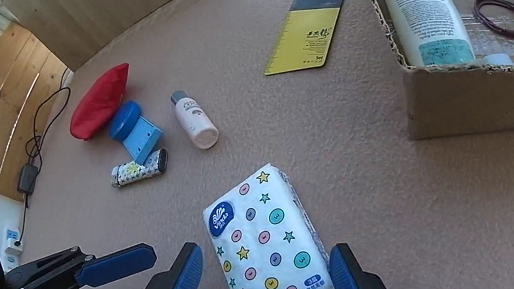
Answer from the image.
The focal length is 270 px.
Weighing the large white bottle located at (424, 9) against the blue stand for camera distance, the nearer is the large white bottle.
The distance between the lens and the red pouch is 28 centimetres.
distance from the yellow notepad located at (309, 35) to the red pouch located at (101, 102) is roughly 25 centimetres
The straight-line distance between the patterned lighter located at (140, 174) and the small pink bottle located at (195, 121) is 8 centimetres.
As far as I can tell, the small pink bottle located at (195, 121) is 20 centimetres from the camera.
